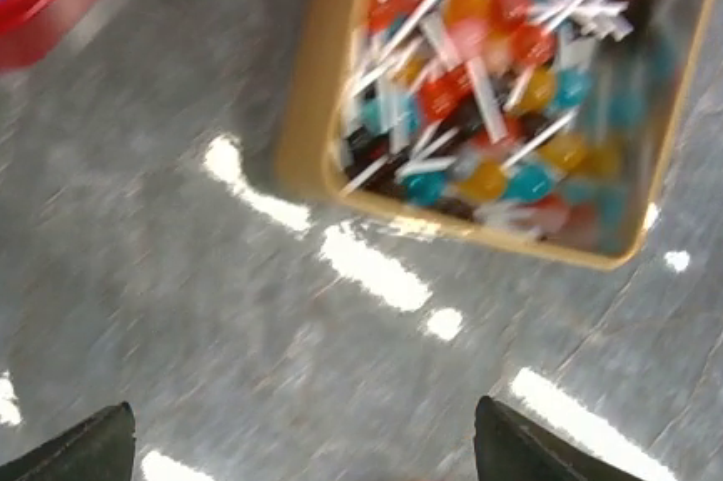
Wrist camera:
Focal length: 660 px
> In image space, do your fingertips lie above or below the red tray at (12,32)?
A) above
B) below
B
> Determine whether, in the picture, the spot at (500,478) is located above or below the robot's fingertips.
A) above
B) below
B
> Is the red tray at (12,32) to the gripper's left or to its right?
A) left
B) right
A
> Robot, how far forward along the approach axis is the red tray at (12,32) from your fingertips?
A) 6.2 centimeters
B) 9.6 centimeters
A
